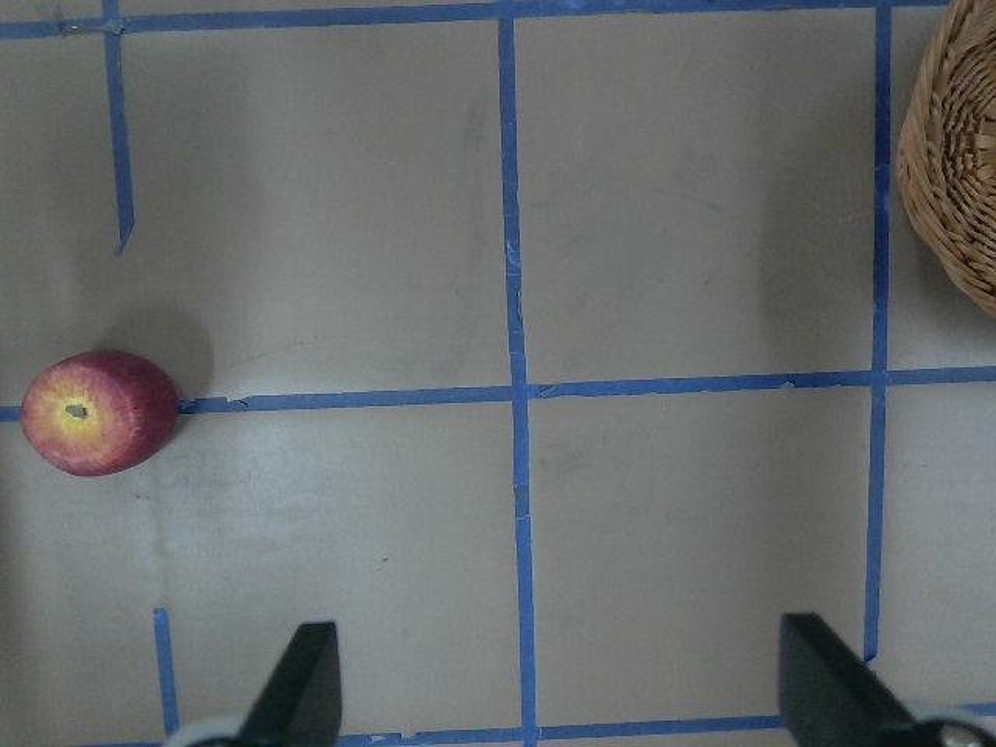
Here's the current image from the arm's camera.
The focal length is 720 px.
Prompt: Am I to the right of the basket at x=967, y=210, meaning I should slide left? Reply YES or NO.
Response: NO.

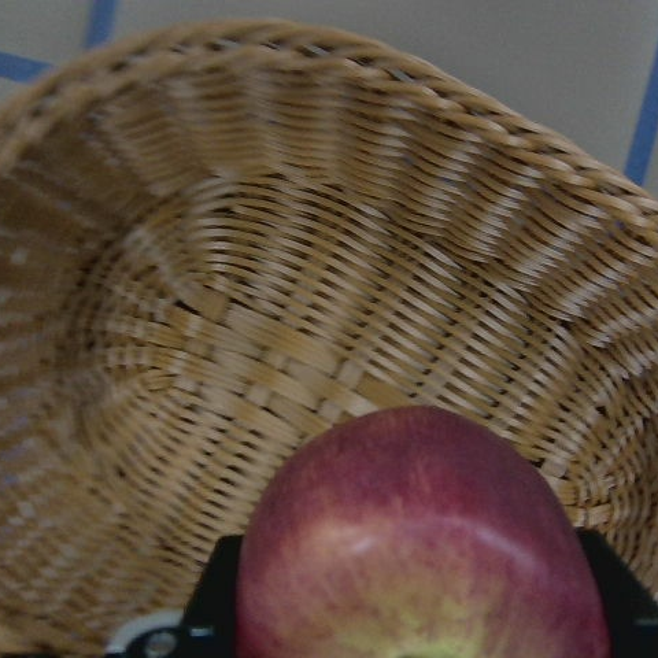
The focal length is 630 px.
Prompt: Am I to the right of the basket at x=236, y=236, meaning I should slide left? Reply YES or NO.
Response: YES.

